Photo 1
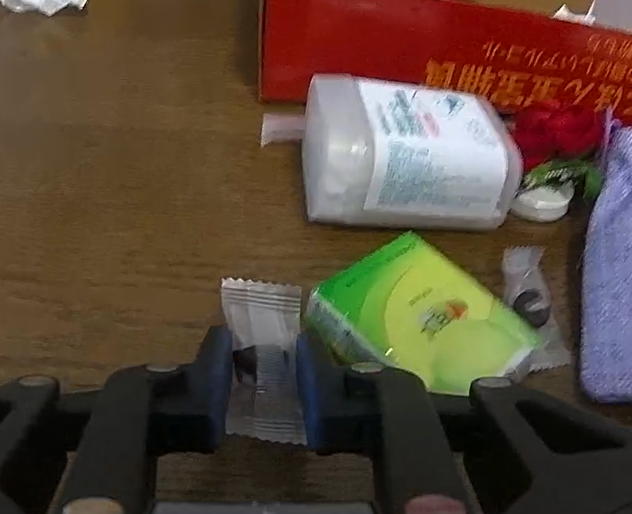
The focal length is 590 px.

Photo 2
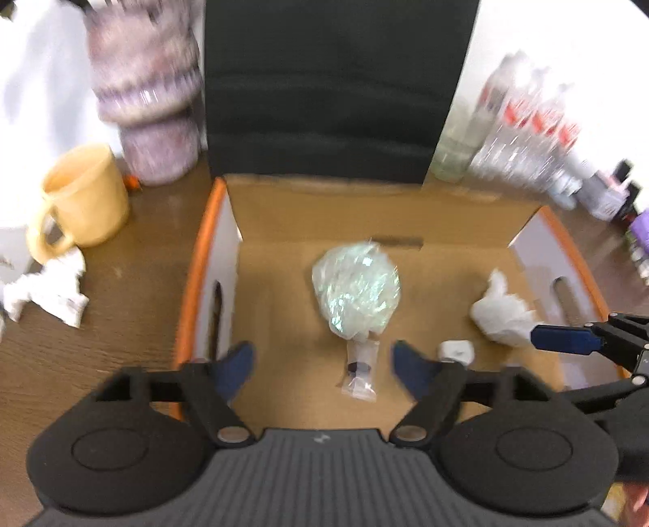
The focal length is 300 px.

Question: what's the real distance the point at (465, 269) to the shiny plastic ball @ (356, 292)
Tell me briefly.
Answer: 151 millimeters or so.

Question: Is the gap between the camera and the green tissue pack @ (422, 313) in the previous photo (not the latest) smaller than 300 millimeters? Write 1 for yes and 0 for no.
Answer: 1

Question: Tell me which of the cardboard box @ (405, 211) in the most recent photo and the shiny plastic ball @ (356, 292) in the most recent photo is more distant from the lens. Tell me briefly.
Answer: The cardboard box, it's more distant.

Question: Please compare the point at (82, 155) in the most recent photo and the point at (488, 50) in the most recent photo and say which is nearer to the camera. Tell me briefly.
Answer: The point at (82, 155) in the most recent photo sits closer.

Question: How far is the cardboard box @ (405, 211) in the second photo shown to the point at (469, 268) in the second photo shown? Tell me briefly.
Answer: Close to 98 millimeters.

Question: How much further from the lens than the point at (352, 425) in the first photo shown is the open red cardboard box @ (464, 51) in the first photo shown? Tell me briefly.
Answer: Something like 196 millimeters.

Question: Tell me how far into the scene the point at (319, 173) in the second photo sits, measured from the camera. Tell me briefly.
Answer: Somewhere near 335 millimeters.

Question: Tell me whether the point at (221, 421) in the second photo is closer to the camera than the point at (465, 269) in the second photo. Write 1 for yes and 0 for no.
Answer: 1

